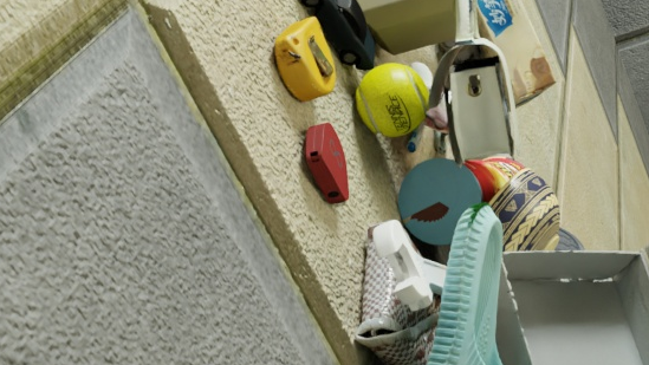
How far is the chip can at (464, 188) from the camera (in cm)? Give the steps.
Edge pixels: (506, 156), (422, 243)
Actual size parallel to the image plane ≈ 12.2 cm
Size in pixels = √((506 − 422)² + (243 − 156)²) = 121 px
Focal length ≈ 1080 px
Distance = focal length × actual size / size in pixels = 1080 × 12.2 / 121 = 108.9 cm
